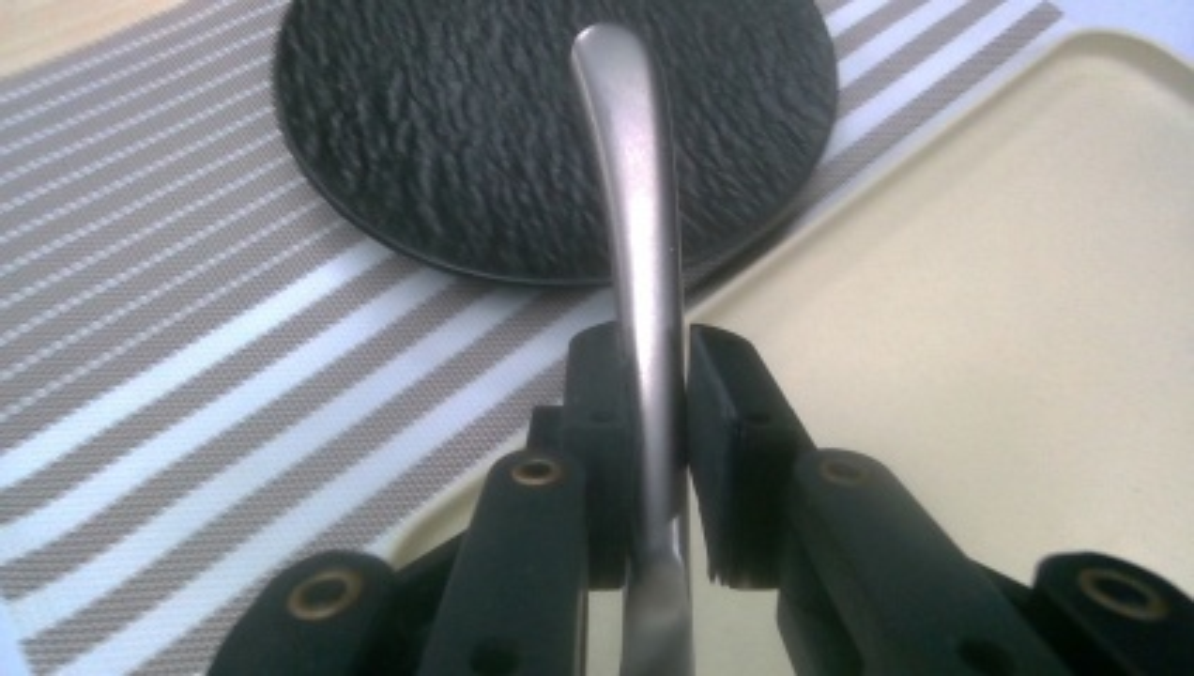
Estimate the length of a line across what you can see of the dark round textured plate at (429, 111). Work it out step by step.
Real span ≈ 18.3 cm
Edges: (288, 142), (823, 142)
Apparent span = 823 - 288 = 535 px
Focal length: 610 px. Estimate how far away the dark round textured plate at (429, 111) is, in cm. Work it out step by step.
Depth = focal length * real span / apparent span = 610 * 18.3 / 535 = 20.9 cm
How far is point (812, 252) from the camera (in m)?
0.214
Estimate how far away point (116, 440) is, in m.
0.181
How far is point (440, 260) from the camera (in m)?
0.188
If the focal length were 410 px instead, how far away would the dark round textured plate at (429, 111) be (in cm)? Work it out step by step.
Depth = focal length * real span / apparent span = 410 * 18.3 / 535 = 14.0 cm
